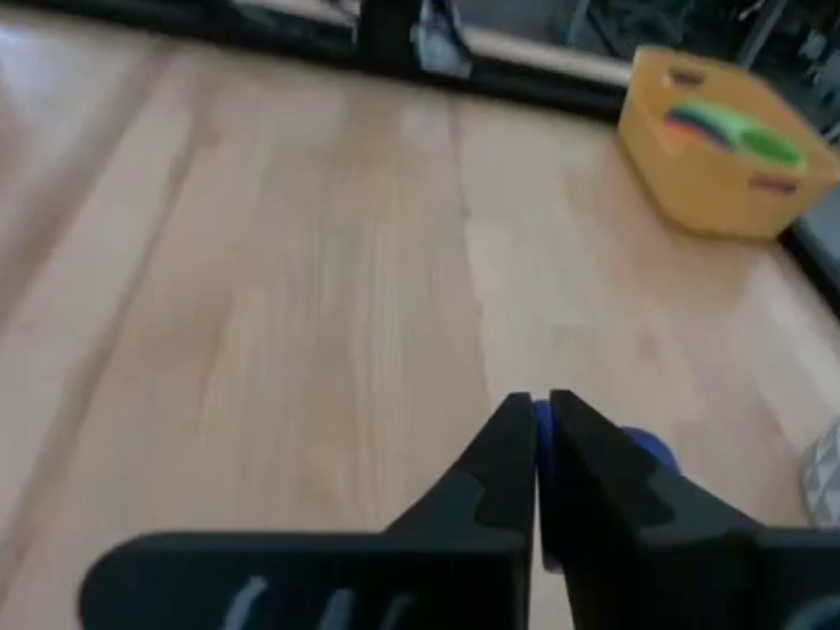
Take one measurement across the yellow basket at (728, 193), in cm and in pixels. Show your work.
Actual size ≈ 20.9 cm
Edges: (633, 66), (790, 223)
Size in the image = √((790 − 633)² + (223 − 66)²) = 222 px
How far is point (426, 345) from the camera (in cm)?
31.9
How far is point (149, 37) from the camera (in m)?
0.48
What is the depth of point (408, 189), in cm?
41.9
